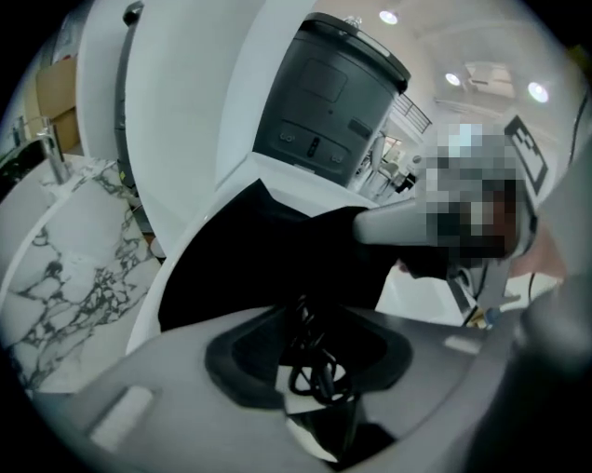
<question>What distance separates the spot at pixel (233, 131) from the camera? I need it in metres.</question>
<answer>Around 0.203 metres.</answer>
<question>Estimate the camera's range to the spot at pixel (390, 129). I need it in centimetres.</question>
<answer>Around 394.2 centimetres.</answer>
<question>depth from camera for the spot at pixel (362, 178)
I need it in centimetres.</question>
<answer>Around 335.1 centimetres.</answer>
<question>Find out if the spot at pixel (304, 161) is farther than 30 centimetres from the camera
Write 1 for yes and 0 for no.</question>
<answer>1</answer>
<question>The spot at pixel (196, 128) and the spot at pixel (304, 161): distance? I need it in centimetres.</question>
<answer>Around 48.8 centimetres.</answer>
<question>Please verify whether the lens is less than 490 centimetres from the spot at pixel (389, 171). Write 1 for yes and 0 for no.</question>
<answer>1</answer>
